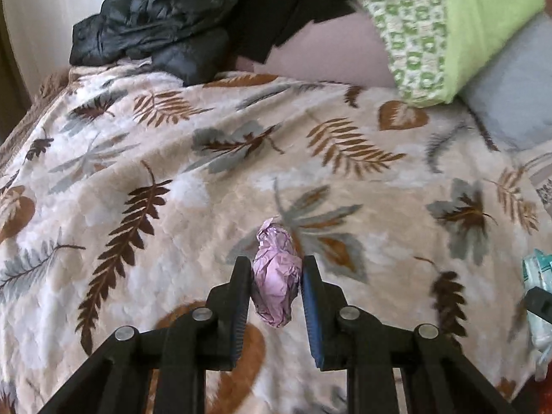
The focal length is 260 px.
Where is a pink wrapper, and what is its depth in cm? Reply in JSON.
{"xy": [278, 267], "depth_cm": 10.6}
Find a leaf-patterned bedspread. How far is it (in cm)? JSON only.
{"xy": [130, 202], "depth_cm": 28.5}
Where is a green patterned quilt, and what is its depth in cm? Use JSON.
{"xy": [423, 21], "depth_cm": 42.4}
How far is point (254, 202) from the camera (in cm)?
30.7
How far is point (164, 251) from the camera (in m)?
0.253
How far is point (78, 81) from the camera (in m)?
0.495
